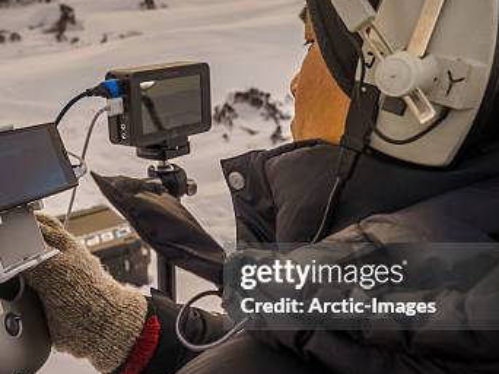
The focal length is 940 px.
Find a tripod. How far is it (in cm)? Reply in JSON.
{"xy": [174, 189], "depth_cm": 100.1}
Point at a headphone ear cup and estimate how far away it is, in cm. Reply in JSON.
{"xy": [453, 59], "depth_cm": 57.6}
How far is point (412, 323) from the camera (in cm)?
52.5
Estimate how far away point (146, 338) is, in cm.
85.2
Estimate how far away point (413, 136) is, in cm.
60.0
